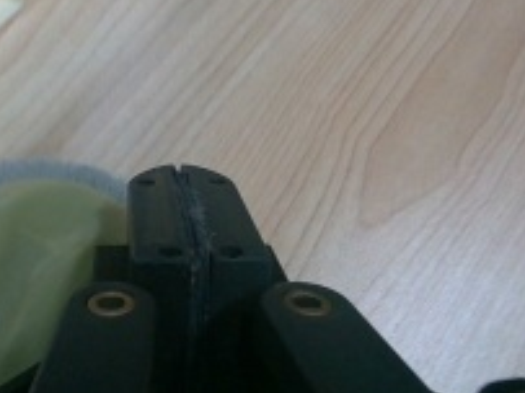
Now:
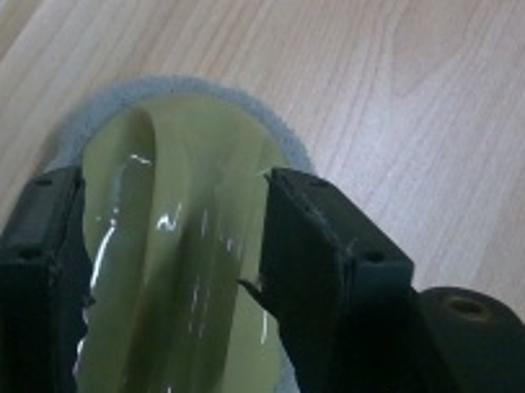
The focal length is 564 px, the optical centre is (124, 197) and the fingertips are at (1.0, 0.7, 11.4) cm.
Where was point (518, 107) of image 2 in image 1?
out of view
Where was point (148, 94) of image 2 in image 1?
[24, 178]
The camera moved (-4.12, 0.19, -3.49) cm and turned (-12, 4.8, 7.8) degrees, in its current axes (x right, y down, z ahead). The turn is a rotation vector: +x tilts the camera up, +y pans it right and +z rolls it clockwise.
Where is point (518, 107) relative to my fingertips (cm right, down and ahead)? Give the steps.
Match in image 1: out of view, so can't triangulate
Depth ≈ 18.8 cm
Right of the camera ≈ 13.3 cm
Down from the camera ≈ -3.0 cm
From the fingertips = (right, down, depth) - fingertips = (13.3, -3.0, 18.8) - (1.0, 0.7, 11.4) = (12.3, -3.7, 7.4) cm
Would the fingertips close on that exact spot? no
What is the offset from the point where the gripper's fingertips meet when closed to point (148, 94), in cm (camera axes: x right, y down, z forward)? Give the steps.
Match in image 1: (24, 178)
Lens distortion: small
With the camera's turn undone = (24, 178) rotated by (12, -4.8, -7.8) degrees = (-39, 74)
Disparity in x = -39 - 148 = -187 px
Pixels from centre = -39 - 124 = -163 px
Depth = (focal length × move right - pixels from centre × move ahead) / disparity = (564 × (-4.12) - (-163) × (-3.49)) / (-187) = (-2323.68 - 568.87) / (-187) = -2892.55 / (-187) = 15.5 cm
Right of the camera = (x - centre x) × depth / focal length = (148 - 124) × 15.5 / 564 = 0.7 cm
Down from the camera = (y - centre y) × depth / focal length = (94 - 197) × 15.5 / 564 = -2.8 cm
From the fingertips = (right, down, depth) - fingertips = (0.7, -2.8, 15.5) - (1.0, 0.7, 11.4) = (-0.3, -3.5, 4.1) cm
Would the fingertips close on that exact spot? no
